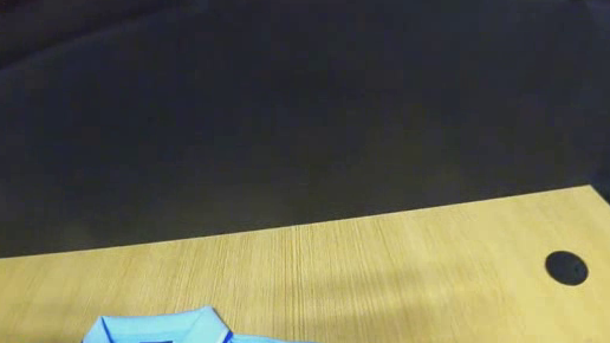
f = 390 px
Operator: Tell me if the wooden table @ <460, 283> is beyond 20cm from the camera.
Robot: yes
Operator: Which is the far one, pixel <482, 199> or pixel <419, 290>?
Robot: pixel <482, 199>
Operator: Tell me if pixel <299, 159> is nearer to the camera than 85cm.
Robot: yes
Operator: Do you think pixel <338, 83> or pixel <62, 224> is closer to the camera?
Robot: pixel <338, 83>
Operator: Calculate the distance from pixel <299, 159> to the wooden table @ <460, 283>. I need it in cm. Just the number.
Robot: 20.9
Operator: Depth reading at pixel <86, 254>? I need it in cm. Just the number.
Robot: 45.0
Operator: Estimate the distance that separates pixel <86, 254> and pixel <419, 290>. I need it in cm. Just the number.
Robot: 42.9
